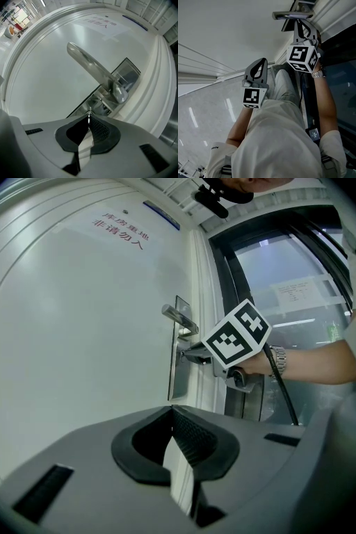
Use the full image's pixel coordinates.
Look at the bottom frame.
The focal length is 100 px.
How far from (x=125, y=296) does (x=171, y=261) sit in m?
0.29

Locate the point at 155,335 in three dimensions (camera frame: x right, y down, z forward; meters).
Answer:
(-0.056, -0.052, 0.256)

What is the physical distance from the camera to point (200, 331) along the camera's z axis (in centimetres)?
35.1

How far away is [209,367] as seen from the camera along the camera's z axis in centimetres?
36.2

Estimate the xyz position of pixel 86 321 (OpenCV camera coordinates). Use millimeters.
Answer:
(-163, -62, 144)

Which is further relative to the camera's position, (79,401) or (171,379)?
(171,379)

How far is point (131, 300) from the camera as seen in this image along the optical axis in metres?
0.21

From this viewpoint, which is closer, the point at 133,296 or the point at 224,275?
the point at 133,296

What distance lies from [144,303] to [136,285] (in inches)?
2.07

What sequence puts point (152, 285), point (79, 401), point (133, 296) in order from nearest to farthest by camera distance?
1. point (79, 401)
2. point (133, 296)
3. point (152, 285)

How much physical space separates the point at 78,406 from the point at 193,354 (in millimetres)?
249

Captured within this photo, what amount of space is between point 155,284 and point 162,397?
316 millimetres

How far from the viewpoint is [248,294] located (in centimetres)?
62.3

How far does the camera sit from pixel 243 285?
650mm

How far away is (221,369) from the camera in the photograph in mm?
177

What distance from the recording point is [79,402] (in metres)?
0.13

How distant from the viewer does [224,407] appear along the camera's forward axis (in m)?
0.50
